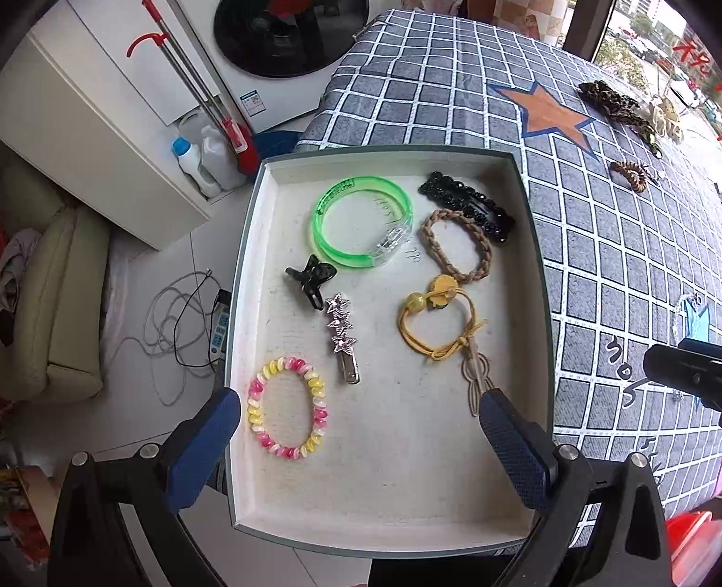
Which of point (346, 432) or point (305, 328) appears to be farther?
point (305, 328)

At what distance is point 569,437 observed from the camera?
0.160 metres

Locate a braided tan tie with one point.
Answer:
(457,245)

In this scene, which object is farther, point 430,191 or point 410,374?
point 430,191

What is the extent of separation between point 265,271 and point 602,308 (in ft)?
0.953

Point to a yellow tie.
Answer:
[439,325]

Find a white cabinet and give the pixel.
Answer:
[89,128]

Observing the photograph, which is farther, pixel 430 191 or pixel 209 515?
pixel 209 515

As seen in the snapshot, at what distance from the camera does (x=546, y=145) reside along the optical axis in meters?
0.235

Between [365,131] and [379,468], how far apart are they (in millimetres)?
301

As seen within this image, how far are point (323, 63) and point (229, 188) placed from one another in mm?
588

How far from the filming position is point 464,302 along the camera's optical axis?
0.197m

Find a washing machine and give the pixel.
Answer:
(290, 29)

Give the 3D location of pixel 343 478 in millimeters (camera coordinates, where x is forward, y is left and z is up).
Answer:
(173, 12, -130)

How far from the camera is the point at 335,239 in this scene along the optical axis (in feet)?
0.731

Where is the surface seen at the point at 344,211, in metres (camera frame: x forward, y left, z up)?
(0.229, 0.013, 0.067)

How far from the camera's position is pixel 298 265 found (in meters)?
0.222

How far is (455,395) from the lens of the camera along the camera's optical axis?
0.592 feet

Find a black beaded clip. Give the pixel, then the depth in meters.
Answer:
(466, 206), 0.209 meters

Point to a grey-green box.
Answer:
(535, 248)

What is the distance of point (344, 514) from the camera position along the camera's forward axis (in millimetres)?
164

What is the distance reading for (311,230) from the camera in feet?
0.752

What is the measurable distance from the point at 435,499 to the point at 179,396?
0.925 metres
